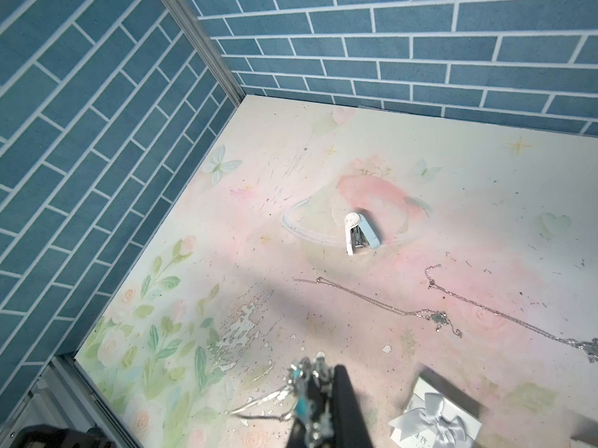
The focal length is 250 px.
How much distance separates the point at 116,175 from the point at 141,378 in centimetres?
39.4

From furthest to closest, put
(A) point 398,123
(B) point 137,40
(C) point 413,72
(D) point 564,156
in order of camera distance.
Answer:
(B) point 137,40 > (A) point 398,123 > (C) point 413,72 > (D) point 564,156

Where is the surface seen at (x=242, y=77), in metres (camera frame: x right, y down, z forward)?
(-0.154, -0.382, 0.734)

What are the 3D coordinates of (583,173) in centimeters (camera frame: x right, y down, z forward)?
(43.6, -7.4, 34.9)

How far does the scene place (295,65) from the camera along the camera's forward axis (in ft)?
1.976

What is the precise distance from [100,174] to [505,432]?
2.584 feet

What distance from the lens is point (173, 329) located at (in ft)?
1.627

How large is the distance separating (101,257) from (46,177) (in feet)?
0.583

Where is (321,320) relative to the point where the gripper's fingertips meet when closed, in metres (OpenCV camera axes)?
(0.028, 0.091, 0.304)

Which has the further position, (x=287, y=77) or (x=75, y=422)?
(x=287, y=77)

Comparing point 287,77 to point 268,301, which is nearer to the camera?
point 268,301

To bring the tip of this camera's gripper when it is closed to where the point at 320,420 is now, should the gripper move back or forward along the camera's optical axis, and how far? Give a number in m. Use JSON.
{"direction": "back", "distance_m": 0.025}

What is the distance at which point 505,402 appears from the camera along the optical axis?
0.899ft

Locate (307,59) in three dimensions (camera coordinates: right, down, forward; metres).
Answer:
(0.023, -0.341, 0.571)

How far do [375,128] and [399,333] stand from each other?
0.385 meters

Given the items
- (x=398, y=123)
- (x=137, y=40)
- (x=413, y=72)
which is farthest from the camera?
(x=137, y=40)

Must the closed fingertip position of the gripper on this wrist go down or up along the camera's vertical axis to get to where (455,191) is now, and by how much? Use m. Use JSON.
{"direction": "up", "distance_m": 0.105}

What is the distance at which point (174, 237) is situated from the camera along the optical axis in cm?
60.3

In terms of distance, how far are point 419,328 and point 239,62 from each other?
28.17 inches

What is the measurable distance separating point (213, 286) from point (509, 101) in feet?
2.029

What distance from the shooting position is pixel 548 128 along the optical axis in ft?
1.311

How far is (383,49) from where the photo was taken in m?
0.468

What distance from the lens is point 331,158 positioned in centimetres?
53.7

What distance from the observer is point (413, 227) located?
0.408 meters

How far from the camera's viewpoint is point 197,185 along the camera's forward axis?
657mm

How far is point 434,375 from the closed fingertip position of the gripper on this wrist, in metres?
0.307
